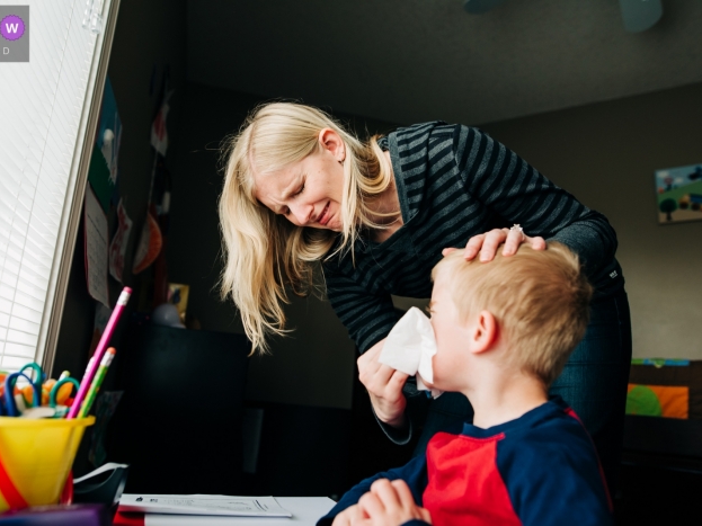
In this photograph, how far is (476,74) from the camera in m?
3.34

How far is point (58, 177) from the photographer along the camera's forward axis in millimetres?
1031

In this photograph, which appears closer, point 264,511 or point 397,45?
point 264,511

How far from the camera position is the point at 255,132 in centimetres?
118

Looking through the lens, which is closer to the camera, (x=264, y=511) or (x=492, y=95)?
(x=264, y=511)

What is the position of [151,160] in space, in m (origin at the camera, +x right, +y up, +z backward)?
(-0.75, 0.38, -2.13)

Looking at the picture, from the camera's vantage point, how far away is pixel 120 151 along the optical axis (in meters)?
1.49

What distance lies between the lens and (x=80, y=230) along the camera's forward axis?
114 centimetres

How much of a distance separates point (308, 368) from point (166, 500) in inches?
107

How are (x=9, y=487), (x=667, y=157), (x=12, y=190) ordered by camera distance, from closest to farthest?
(x=9, y=487) → (x=12, y=190) → (x=667, y=157)

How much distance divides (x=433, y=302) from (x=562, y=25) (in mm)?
2581

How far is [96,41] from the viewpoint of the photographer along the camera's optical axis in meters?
1.13

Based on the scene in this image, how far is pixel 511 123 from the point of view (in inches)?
152

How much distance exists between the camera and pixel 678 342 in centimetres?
314

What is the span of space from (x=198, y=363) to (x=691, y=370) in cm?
219

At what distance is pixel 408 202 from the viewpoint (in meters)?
1.07

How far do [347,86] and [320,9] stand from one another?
2.40 ft

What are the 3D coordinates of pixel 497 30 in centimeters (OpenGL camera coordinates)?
(75, 119, -294)

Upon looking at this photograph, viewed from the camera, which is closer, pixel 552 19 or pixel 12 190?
pixel 12 190

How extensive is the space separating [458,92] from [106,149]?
2.69 meters

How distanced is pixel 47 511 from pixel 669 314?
3.46 metres

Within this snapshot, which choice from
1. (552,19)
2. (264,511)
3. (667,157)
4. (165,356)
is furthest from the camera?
(667,157)

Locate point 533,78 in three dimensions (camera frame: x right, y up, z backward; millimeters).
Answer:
(1069, 1082, -3353)
